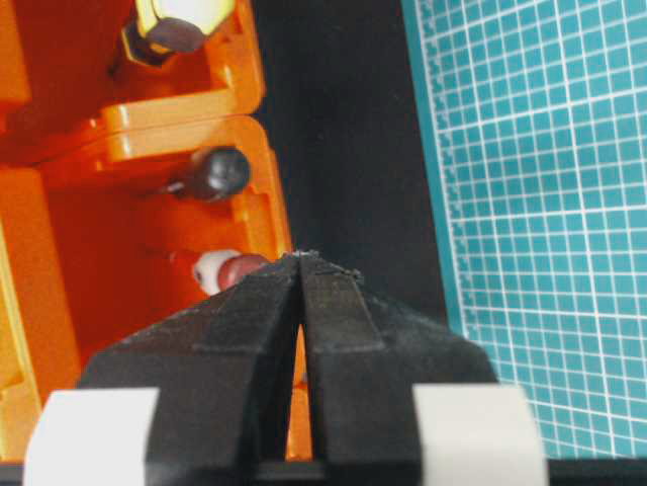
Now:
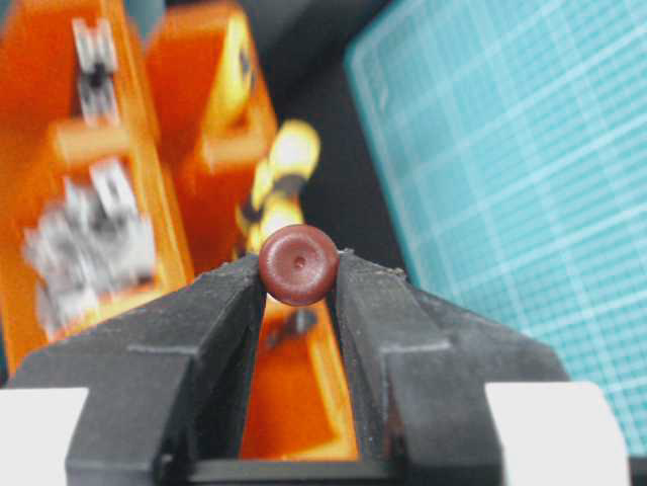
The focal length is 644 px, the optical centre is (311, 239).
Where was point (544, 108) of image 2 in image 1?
out of view
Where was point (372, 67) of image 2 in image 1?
out of view
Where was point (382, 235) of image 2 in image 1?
[381, 38]
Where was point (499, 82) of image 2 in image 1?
out of view
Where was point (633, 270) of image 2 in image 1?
out of view
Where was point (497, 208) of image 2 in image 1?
[577, 21]
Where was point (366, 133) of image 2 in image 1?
out of view
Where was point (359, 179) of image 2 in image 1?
out of view
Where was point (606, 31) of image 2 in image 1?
out of view
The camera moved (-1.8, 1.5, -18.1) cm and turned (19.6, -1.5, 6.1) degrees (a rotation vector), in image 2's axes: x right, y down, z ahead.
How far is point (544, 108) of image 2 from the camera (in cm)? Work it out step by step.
Match in image 1: out of view, so can't triangulate
Depth by eye ≈ 45.7 cm
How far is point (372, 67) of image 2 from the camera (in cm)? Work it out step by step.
Match in image 1: out of view, so can't triangulate
Depth by eye ≈ 58.5 cm
